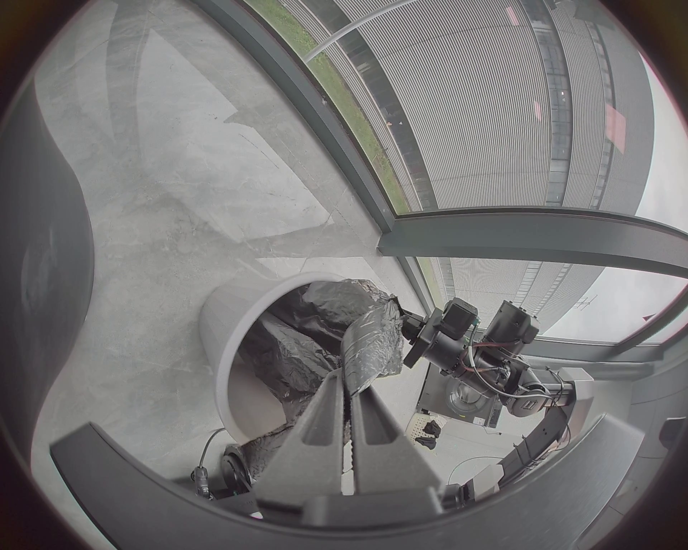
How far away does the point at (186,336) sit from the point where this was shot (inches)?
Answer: The depth is 10.2 in.
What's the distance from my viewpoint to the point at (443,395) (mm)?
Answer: It's about 1469 mm away.
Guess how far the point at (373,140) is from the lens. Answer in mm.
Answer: Approximately 495 mm.
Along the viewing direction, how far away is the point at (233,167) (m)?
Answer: 0.307 m from the camera.
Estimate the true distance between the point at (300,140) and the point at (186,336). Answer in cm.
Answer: Straight line: 51.9 cm.
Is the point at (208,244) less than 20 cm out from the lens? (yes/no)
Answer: No.
